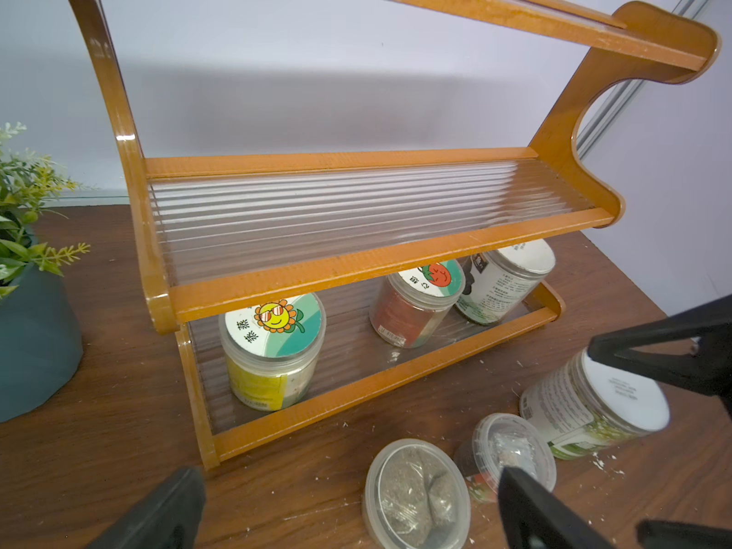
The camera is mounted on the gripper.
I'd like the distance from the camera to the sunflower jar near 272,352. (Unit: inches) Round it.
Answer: 9 in
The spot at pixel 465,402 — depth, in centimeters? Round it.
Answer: 36 cm
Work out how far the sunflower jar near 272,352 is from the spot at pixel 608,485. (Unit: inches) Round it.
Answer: 16 in
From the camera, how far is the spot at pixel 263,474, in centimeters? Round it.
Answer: 26 cm
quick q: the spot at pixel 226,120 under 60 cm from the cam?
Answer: Yep
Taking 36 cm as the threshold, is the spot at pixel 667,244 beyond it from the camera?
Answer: Yep
